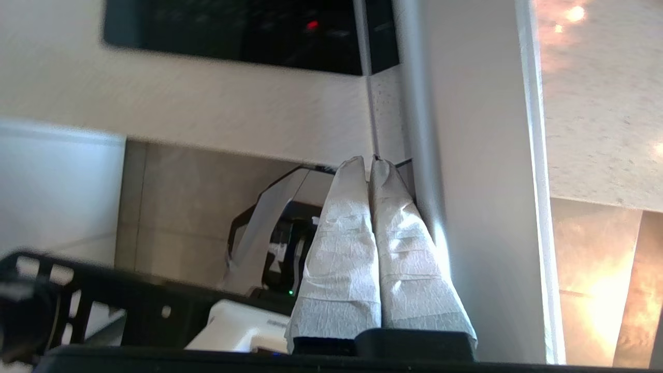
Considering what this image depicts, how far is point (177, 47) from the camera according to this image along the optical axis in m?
0.369

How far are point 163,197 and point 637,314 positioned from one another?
5.700 feet

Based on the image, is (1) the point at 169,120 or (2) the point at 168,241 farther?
(2) the point at 168,241

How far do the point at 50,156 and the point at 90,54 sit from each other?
0.694m

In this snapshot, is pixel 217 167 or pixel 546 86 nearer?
pixel 546 86

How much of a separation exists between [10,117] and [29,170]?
0.584m

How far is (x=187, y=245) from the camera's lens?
1241 millimetres

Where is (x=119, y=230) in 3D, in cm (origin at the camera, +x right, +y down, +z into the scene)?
(-82.5, 16.8, 126.6)

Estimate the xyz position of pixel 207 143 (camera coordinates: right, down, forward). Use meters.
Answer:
(-0.141, -0.049, 0.371)

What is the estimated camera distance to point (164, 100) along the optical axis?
0.376 metres

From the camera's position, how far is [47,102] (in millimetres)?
390

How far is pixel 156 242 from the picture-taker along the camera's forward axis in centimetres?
125.5

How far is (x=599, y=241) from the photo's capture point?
1.124 m

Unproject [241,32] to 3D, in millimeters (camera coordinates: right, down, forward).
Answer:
(-102, -169, 361)

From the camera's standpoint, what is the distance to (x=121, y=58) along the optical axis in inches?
14.86

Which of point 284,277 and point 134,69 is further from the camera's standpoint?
point 284,277

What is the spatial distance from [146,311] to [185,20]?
0.355 m

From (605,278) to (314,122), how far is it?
1.293 meters

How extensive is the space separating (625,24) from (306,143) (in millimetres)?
354

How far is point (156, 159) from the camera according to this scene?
47.56 inches

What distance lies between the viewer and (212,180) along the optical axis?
1194mm
